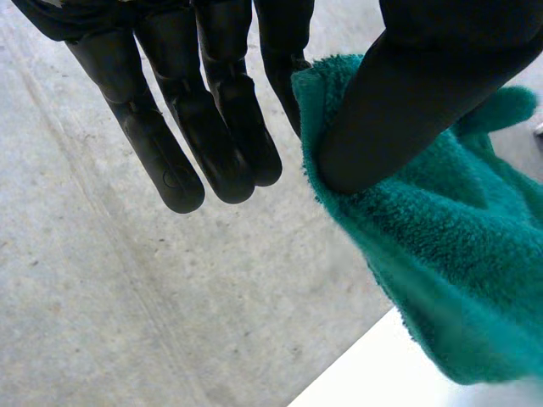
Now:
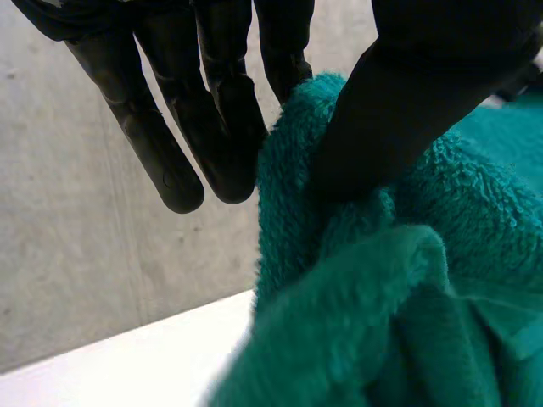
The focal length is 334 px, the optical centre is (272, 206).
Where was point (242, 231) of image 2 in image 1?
[291, 316]
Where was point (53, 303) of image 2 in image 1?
out of view
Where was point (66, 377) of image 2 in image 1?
out of view
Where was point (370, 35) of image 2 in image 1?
hidden
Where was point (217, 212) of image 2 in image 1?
[261, 308]
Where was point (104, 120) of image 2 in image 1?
[127, 266]
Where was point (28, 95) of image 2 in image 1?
[54, 273]
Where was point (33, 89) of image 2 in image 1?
[57, 266]
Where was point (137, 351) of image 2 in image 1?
out of view
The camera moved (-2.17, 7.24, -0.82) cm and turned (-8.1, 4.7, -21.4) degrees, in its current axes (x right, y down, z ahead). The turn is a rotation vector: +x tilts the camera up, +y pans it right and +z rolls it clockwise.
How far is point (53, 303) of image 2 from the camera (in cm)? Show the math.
Same point in image 1: out of view, so can't triangulate
Estimated depth ≈ 58.7 cm
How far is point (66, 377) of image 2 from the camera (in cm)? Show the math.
Same point in image 1: out of view, so can't triangulate
Estimated depth ≈ 50.3 cm
